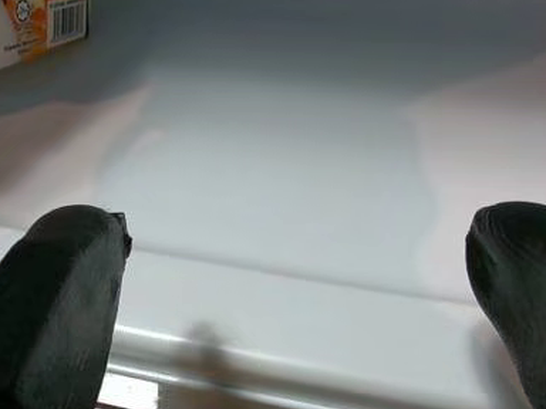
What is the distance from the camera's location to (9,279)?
0.234 feet

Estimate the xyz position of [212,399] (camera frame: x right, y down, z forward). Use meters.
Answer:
(-0.014, 0.045, 0.134)

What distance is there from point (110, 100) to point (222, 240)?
0.09 metres

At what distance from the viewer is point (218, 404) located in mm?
135

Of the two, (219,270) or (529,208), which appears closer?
(529,208)

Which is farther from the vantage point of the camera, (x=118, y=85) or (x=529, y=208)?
(x=118, y=85)

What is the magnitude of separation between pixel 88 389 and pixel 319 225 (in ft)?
0.33

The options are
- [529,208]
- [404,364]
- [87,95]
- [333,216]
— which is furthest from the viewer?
[87,95]

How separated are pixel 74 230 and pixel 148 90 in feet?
0.50

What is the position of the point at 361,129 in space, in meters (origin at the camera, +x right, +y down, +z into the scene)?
(0.032, -0.027, 0.208)

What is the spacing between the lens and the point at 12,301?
67 millimetres

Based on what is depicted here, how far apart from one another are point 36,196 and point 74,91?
0.06 m

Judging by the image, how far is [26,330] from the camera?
0.06 m

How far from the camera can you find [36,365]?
0.06m

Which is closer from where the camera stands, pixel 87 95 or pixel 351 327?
pixel 351 327

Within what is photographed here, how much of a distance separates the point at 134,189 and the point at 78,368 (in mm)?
111

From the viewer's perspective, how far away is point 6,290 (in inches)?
2.72

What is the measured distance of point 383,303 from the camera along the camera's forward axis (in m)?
0.14

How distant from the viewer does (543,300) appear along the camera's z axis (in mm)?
79

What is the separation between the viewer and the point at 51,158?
0.20 m

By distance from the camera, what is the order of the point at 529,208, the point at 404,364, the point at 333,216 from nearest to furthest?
1. the point at 529,208
2. the point at 404,364
3. the point at 333,216

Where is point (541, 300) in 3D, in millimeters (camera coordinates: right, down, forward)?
(37, 13, 80)
